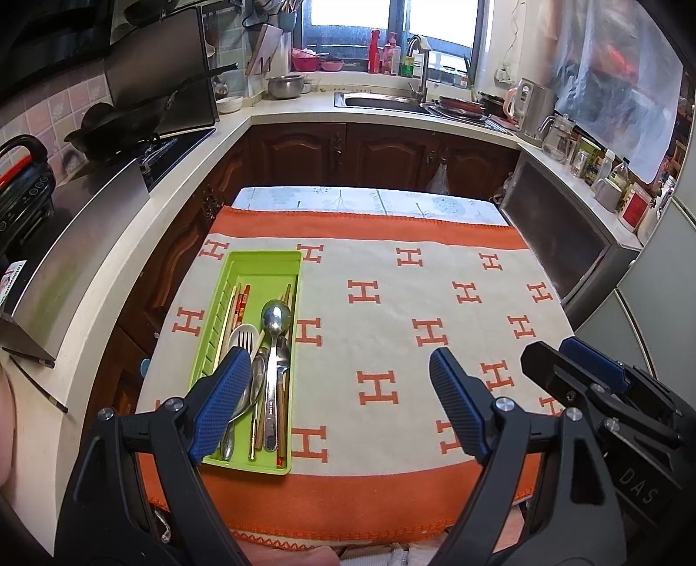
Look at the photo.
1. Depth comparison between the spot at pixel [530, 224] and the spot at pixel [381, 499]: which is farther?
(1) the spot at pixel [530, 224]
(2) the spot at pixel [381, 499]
(1) the spot at pixel [530, 224]
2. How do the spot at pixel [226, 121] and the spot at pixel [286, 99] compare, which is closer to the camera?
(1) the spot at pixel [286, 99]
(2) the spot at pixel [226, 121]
(2) the spot at pixel [226, 121]
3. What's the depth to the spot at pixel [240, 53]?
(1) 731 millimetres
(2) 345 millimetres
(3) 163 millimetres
(1) 731 millimetres
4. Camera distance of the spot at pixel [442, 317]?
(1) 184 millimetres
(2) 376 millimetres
(2) 376 millimetres
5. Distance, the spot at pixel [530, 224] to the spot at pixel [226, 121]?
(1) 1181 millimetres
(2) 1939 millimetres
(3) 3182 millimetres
(1) 1181 millimetres
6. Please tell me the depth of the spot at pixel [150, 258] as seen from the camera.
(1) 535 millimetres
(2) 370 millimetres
(2) 370 millimetres
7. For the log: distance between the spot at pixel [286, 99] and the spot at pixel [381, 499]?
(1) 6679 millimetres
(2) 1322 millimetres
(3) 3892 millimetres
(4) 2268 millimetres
(2) 1322 millimetres
